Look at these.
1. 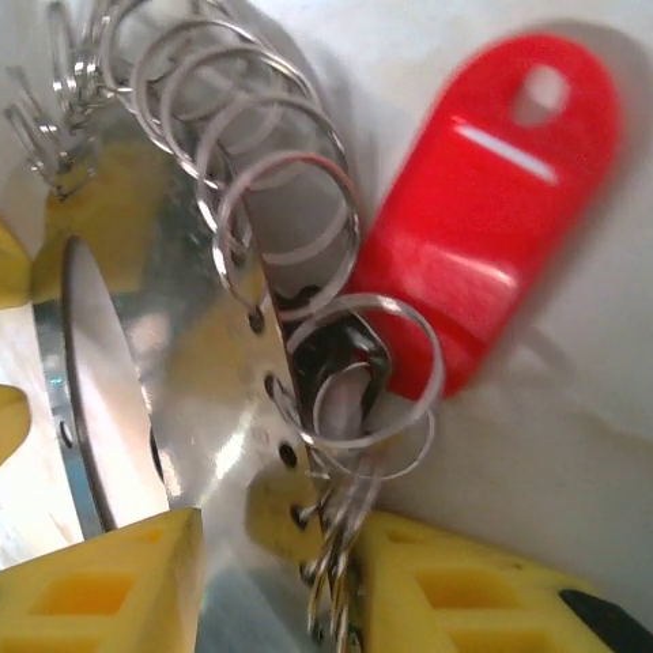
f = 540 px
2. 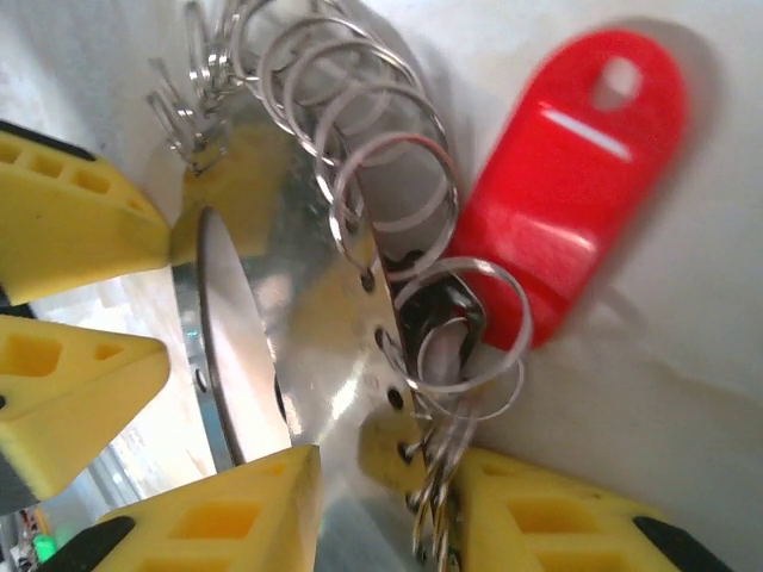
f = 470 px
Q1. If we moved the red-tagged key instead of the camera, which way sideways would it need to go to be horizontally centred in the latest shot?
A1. left

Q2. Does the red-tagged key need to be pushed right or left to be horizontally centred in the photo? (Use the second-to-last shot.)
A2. left

